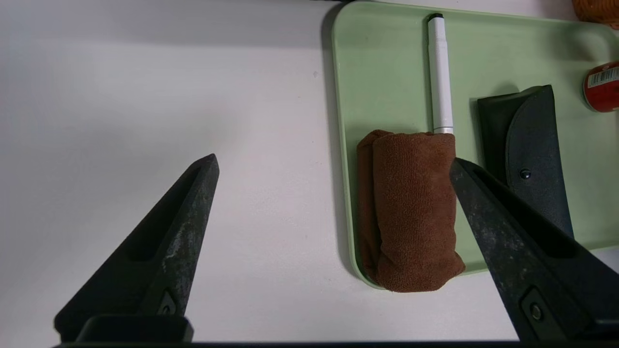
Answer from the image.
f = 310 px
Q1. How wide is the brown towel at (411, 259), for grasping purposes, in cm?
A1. Best guess: 7.9 centimetres.

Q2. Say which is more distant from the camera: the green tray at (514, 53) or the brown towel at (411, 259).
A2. It would be the green tray.

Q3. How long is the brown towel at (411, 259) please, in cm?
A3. Around 12.4 centimetres long.

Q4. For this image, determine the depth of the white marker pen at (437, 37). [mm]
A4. I'd say 307 millimetres.

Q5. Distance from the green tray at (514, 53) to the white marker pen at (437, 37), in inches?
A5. My estimate is 4.5 inches.

